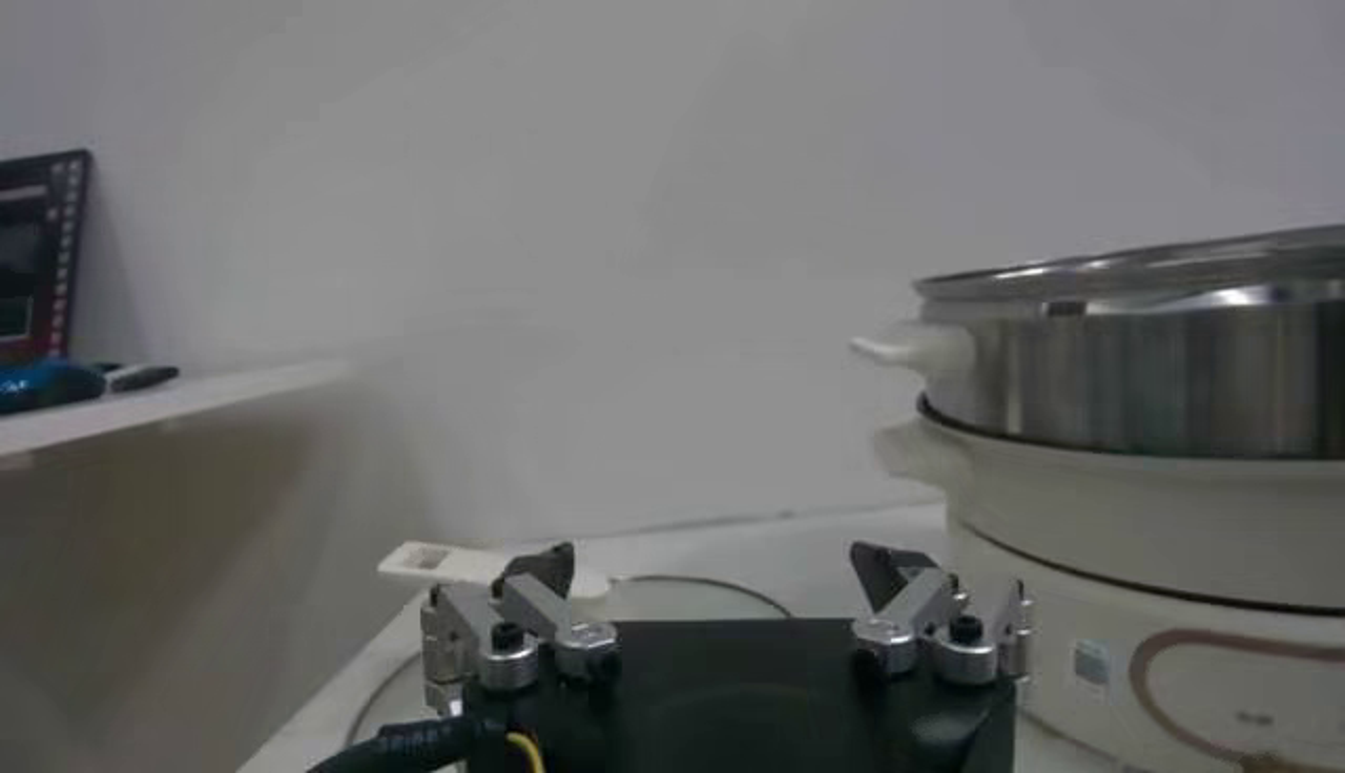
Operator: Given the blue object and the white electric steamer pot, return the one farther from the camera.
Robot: The blue object.
